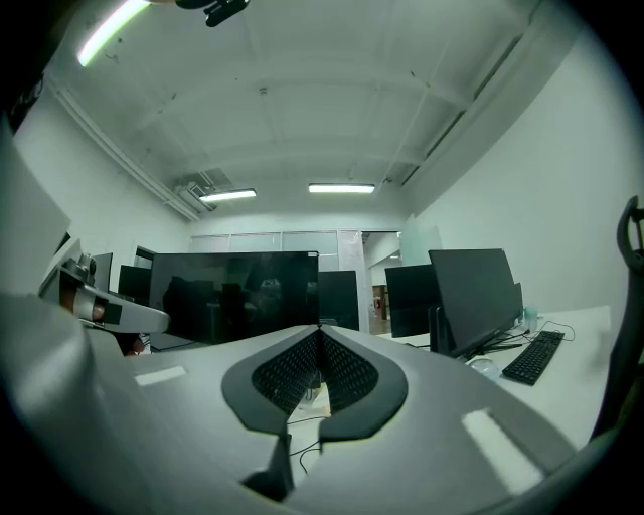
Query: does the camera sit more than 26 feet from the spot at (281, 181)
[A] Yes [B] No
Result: [B] No
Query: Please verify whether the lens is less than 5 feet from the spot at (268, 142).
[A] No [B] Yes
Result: [A] No
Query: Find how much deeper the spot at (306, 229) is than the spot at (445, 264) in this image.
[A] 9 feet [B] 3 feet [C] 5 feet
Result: [A] 9 feet
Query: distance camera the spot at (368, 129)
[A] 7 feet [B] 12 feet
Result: [A] 7 feet
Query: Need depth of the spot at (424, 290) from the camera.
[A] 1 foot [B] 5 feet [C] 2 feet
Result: [C] 2 feet
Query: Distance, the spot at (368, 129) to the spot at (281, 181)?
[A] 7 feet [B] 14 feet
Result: [A] 7 feet
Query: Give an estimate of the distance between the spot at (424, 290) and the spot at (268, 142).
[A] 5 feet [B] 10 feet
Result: [B] 10 feet
